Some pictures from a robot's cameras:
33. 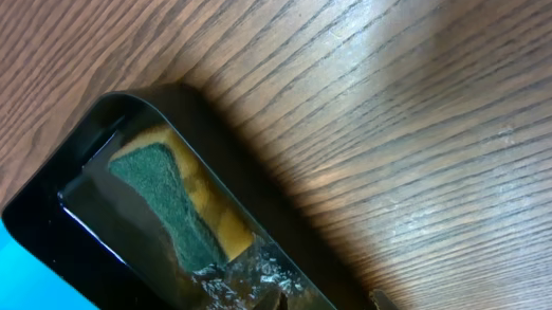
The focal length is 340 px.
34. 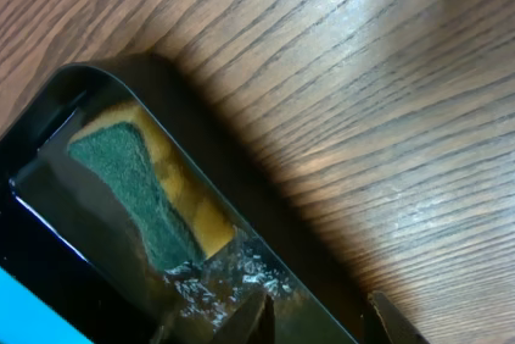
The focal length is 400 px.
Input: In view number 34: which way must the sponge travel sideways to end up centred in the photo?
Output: right
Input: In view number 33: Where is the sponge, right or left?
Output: left
